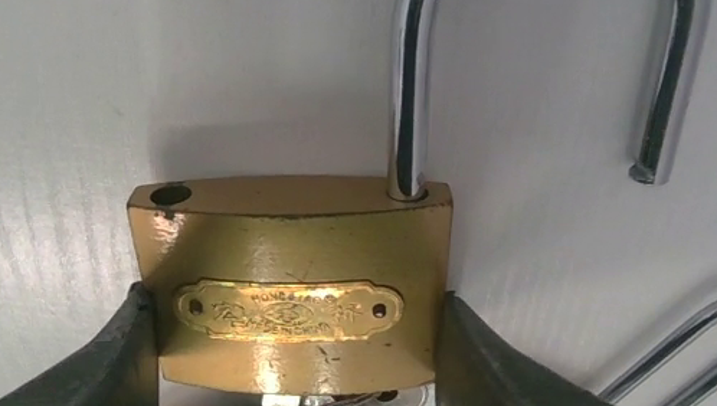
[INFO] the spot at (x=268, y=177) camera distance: 13 cm
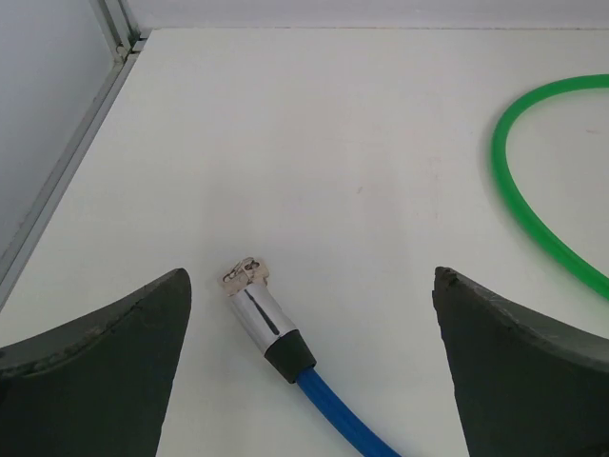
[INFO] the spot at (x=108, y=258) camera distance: 30 cm
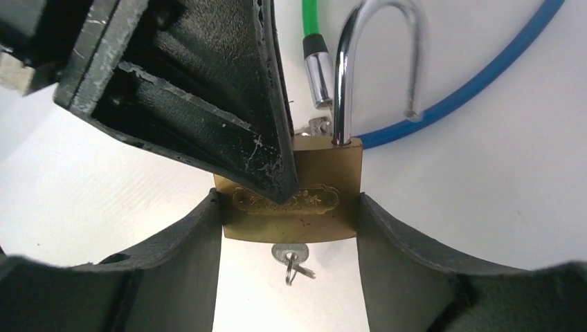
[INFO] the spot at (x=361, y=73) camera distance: 24 cm
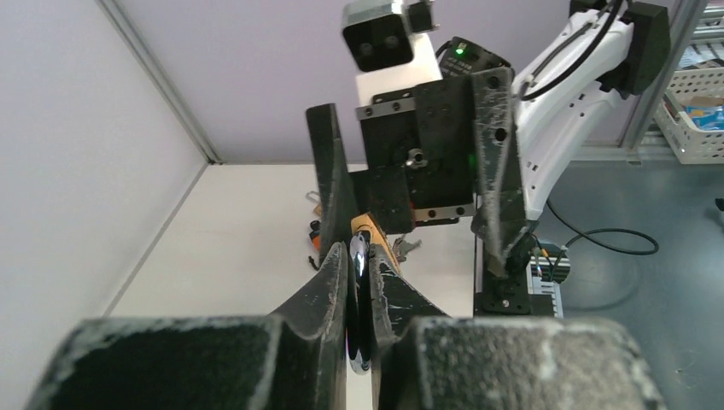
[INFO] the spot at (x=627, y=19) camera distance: 39 cm
